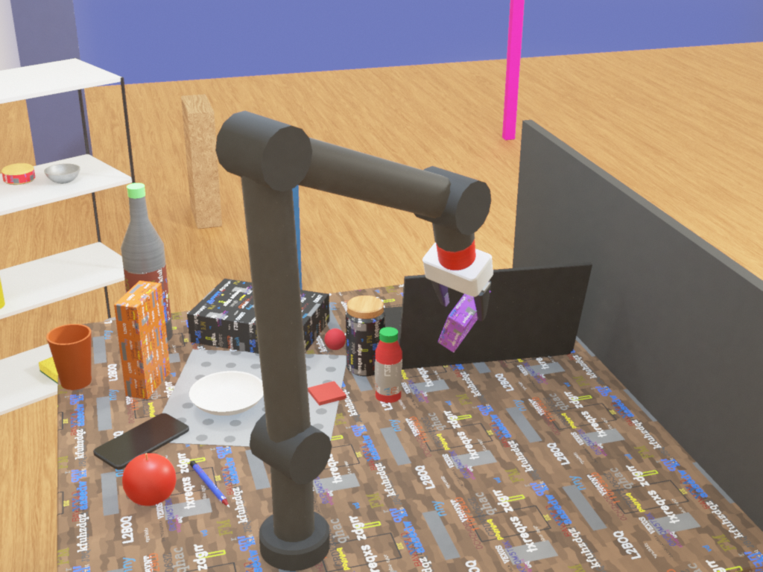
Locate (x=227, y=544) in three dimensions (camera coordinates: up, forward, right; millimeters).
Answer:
(-353, 1362, -210)

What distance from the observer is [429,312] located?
1702 mm

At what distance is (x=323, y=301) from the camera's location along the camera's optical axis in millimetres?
1885

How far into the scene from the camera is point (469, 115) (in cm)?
531.9

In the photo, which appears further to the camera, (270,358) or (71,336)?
(71,336)

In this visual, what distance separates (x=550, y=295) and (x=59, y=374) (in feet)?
2.790

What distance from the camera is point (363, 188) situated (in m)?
1.163

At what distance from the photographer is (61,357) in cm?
167.5

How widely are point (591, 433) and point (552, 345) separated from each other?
0.242 meters

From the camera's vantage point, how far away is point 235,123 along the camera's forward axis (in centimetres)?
107.9

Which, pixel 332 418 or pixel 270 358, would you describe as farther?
pixel 332 418

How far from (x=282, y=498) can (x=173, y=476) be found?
0.727 ft

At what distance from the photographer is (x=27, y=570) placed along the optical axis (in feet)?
7.201

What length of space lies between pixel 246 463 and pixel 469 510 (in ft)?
1.148

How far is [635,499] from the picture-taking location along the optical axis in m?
1.454

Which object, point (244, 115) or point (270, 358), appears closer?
point (244, 115)

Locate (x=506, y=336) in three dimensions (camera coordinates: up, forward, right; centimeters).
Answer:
(-8.9, 176.9, 22.1)
